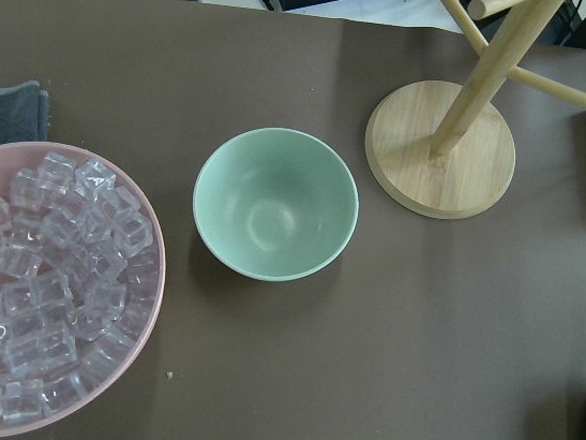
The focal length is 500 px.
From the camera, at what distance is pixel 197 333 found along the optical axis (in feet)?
1.379

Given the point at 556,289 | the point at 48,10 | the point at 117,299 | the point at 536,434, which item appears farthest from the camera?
the point at 48,10

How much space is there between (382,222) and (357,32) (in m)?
0.221

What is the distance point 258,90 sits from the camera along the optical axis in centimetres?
50.7

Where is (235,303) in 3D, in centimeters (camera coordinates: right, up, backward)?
(-5.0, -7.2, -43.1)

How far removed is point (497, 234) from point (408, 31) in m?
0.245

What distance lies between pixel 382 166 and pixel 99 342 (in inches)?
11.31

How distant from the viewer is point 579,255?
464mm

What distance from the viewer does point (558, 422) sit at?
1.347ft

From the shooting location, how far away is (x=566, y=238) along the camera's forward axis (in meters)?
0.469

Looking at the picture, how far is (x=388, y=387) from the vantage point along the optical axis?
1.355 ft

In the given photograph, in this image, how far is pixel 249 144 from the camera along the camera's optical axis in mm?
428

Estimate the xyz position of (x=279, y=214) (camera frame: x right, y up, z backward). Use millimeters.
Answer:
(-13, 5, -449)

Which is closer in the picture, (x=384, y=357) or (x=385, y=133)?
(x=384, y=357)

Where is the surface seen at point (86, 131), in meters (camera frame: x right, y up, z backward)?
(-0.198, 0.085, -0.481)

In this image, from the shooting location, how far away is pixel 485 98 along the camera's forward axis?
39.0 cm

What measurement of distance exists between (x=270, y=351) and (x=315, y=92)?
0.860 ft

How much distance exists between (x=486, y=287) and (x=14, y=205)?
0.403m

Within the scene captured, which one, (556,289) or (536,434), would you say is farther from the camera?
(556,289)

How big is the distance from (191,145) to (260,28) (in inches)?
6.21

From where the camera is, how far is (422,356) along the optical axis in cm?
42.4

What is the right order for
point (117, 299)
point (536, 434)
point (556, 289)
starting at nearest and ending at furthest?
point (117, 299)
point (536, 434)
point (556, 289)

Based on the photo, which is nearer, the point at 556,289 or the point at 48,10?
the point at 556,289
